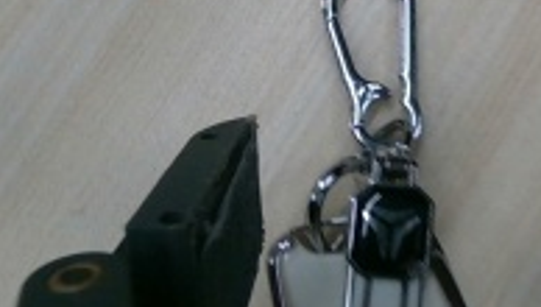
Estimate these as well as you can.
I want the one farther from the camera, the spot at (483,135) or the spot at (235,291).
The spot at (483,135).
How far off is the spot at (288,171) from whoever took this picture? Measure in inches.
Around 5.5 in.
What distance separates the spot at (29,62) from the spot at (483,135)? Measure in inches.
Around 4.3 in.
Please tell me the depth of the spot at (168,266) as seen from the camera. Measure in inches.
Around 2.8 in.
What is the depth value of the spot at (196,101)? Measure in inches.
Around 5.7 in.
what is distance of the spot at (29,62) to the camera
Measure in inches.
Around 6.0 in.
Say the depth of the spot at (461,205). Measure in inches.
Around 5.2 in.
How far is the spot at (168,266) to the spot at (288,171)? Measure in inches.
Around 2.7 in.
